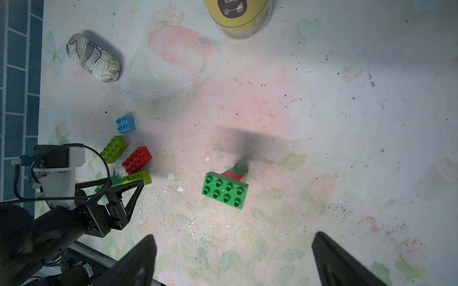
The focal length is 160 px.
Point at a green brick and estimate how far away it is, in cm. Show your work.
Pixel: (221, 188)
Edge pixels: (204, 182), (245, 197)
Apparent size = √((245 − 204)² + (197 − 182)²) = 44 px
Actual size ≈ 6.2 cm
Depth = focal length × actual size / apparent size = 160 × 6.2 / 44 = 22.5 cm
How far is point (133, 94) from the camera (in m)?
0.396
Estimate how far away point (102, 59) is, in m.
0.375
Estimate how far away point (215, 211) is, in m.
0.342
